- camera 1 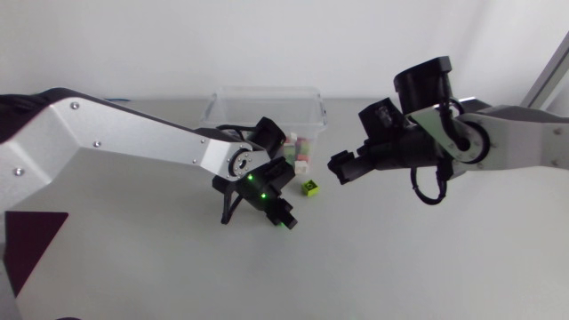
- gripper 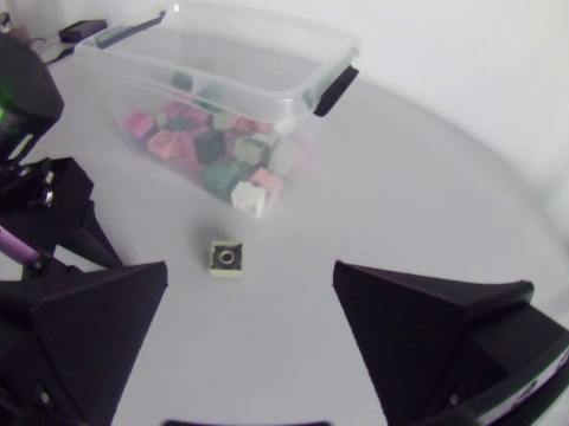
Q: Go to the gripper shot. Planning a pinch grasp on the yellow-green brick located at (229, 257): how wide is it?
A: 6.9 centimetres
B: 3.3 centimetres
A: B
